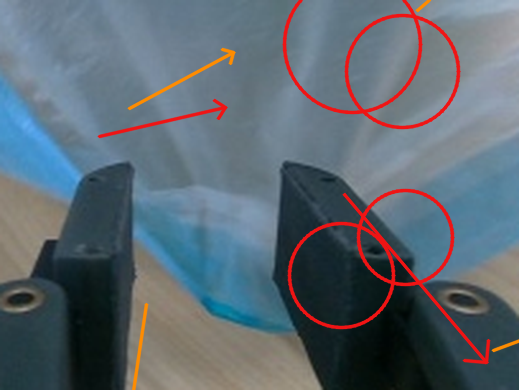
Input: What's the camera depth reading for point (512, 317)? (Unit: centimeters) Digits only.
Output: 7.3
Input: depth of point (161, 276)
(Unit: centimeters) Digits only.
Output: 18.9
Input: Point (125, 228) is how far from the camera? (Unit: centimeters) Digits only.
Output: 8.5
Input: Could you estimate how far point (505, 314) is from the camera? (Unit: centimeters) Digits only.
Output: 7.3
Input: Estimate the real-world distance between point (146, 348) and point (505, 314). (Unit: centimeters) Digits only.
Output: 12.2
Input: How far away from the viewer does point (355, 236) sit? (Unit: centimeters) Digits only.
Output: 8.1
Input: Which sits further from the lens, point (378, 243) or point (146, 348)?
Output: point (146, 348)
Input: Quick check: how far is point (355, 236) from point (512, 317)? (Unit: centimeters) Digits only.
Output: 2.1
